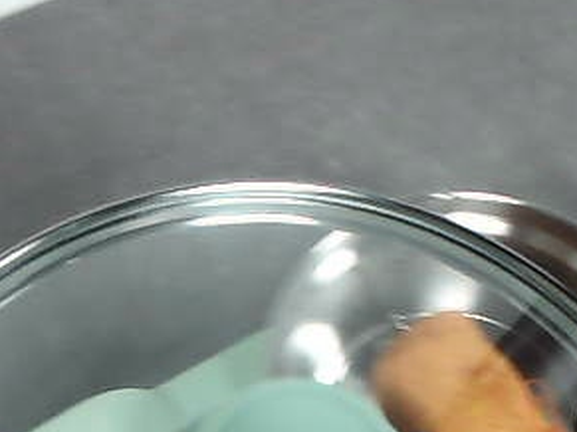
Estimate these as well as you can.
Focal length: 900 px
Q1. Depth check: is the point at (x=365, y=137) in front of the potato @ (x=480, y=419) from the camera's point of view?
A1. No

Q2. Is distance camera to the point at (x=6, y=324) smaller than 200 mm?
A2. Yes

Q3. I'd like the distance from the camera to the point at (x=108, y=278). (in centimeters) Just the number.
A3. 17.4

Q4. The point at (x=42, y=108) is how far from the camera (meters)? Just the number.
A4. 0.562

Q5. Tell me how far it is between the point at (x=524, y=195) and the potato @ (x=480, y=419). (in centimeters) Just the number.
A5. 38.1

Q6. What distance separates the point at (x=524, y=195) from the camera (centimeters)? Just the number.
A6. 53.9

